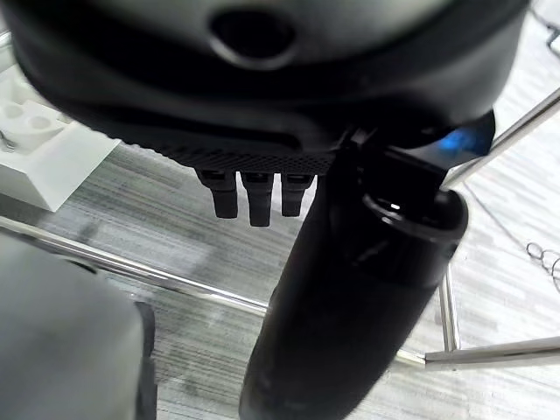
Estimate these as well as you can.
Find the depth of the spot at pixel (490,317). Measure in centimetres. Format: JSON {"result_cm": 81.1}
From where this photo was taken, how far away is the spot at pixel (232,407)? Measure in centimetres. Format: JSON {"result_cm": 52.1}
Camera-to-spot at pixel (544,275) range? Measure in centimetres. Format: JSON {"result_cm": 97.0}
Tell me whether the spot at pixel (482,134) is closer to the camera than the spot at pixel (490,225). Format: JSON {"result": true}
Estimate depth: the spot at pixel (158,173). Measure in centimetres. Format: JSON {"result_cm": 72.0}
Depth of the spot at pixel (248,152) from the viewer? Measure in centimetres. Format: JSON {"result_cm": 6.7}
